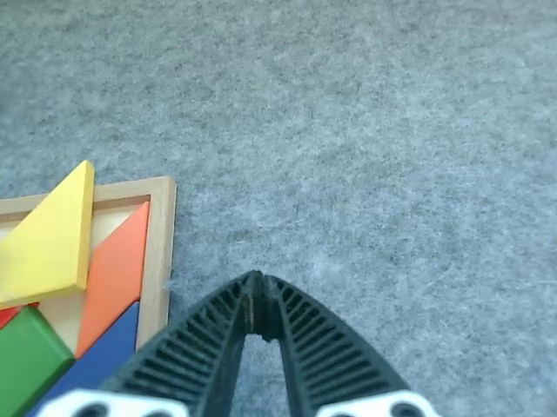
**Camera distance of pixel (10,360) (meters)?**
0.164 meters

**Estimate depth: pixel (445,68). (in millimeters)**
218 millimeters

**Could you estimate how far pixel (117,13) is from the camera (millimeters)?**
285 millimeters

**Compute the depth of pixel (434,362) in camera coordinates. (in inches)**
5.9 inches

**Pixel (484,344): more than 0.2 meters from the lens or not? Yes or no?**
no

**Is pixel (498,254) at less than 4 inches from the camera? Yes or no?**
no

